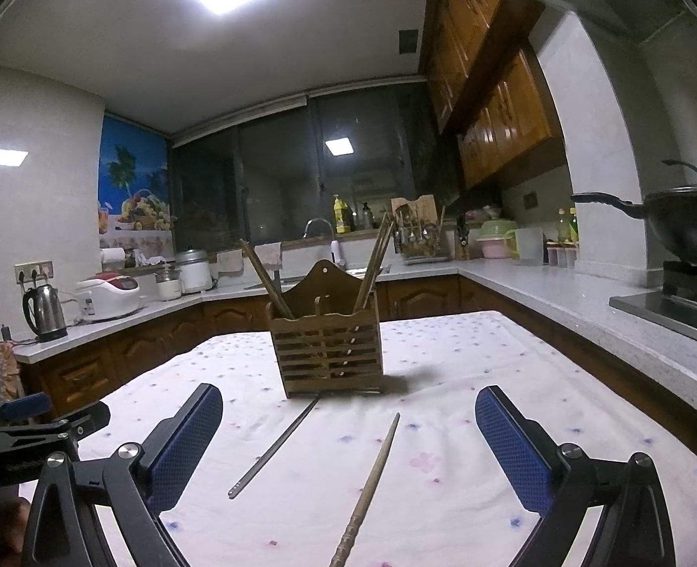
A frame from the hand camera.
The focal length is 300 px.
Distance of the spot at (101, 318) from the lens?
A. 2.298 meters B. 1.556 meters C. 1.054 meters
C.
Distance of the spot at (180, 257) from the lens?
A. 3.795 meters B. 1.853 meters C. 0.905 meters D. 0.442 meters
B.
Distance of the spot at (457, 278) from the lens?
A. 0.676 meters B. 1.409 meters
B.
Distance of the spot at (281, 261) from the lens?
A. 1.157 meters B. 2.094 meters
B.
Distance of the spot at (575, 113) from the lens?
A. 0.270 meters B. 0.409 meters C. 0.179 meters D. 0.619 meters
D.
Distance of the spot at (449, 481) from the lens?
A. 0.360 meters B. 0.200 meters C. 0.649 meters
B.
